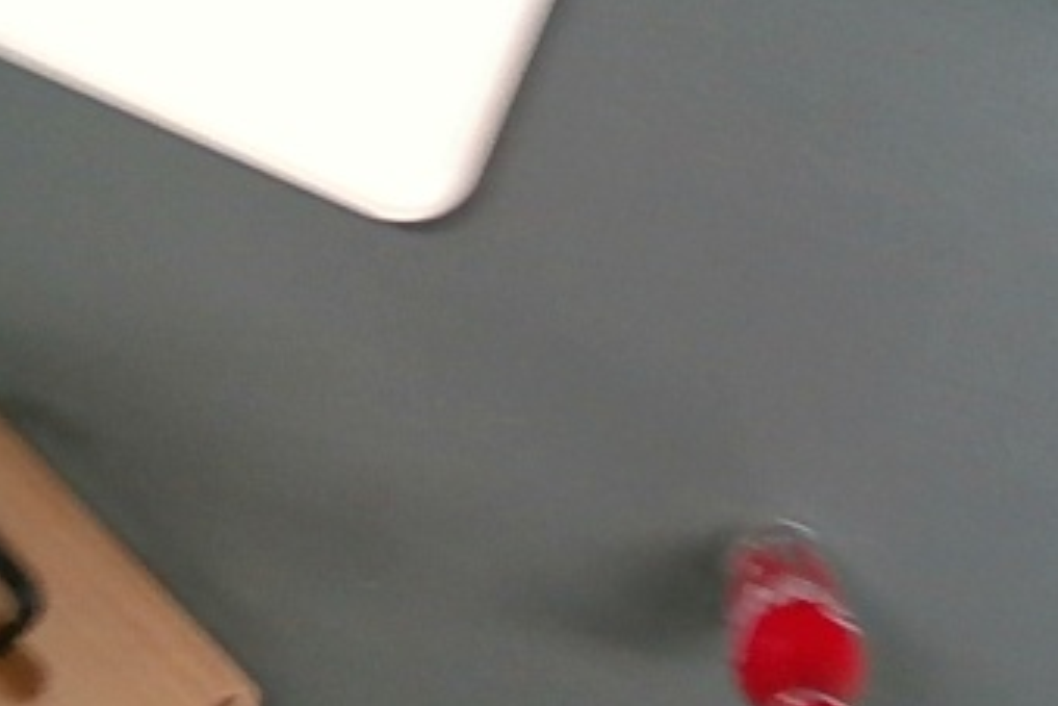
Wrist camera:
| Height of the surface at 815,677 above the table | 134 mm |
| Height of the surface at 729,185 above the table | 0 mm |
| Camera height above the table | 571 mm |
